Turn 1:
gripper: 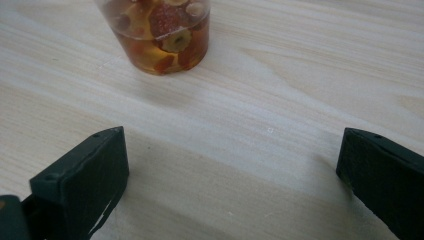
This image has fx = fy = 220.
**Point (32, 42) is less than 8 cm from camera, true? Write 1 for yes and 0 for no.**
0

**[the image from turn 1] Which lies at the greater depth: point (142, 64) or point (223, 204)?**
Point (142, 64), by depth.

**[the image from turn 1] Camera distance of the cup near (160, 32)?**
The cup near (160, 32) sits about 9.5 cm away.

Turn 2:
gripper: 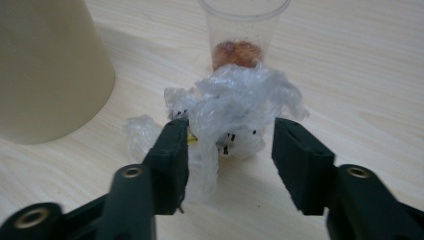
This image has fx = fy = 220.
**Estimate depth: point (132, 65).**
25.5 cm or so.

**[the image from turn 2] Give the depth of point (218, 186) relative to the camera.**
It's 18.2 cm away.

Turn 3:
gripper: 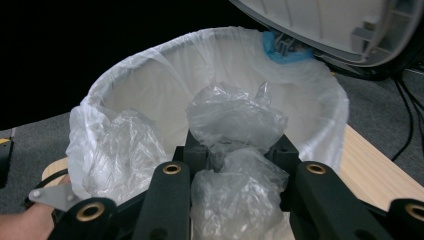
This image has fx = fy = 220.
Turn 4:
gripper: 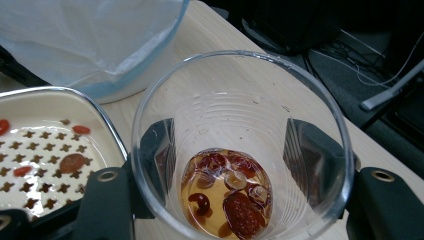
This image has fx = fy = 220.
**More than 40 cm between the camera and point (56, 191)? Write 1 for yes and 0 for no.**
0

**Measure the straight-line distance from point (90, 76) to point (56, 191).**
Around 16.2 cm.

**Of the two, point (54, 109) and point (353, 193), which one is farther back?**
Point (54, 109), by depth.

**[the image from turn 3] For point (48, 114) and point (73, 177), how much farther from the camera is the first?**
It's 109.1 cm farther away.

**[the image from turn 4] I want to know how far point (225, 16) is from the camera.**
171.3 cm.

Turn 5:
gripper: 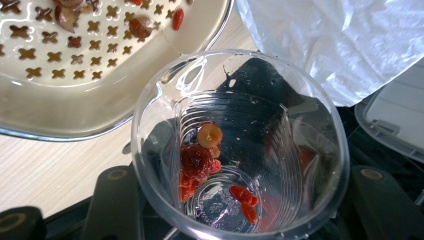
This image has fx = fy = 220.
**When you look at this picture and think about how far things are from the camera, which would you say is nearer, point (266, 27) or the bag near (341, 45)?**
It's the bag near (341, 45).

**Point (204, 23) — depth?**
It's 14.9 cm away.

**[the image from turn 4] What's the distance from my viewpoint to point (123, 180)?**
Approximately 6.4 cm.

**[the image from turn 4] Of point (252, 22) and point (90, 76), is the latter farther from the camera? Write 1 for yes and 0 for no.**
0

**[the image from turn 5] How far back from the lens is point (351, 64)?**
I'd say 19.6 cm.

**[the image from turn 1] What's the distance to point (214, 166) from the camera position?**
Around 9.8 cm.

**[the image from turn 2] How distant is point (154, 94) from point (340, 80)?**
They're about 20.2 cm apart.

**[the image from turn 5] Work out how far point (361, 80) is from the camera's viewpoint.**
About 20.9 cm.

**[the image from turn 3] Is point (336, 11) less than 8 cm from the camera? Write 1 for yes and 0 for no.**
0

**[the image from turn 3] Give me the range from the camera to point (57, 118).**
Around 130.9 cm.

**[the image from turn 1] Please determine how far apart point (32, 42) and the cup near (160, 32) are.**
Estimated: 9.9 cm.

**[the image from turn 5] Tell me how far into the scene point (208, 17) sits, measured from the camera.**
Approximately 14.5 cm.

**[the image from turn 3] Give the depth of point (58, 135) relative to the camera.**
About 122.9 cm from the camera.

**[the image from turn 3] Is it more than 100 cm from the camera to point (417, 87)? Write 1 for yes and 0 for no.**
1

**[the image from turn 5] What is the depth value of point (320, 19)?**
17.7 cm, roughly.

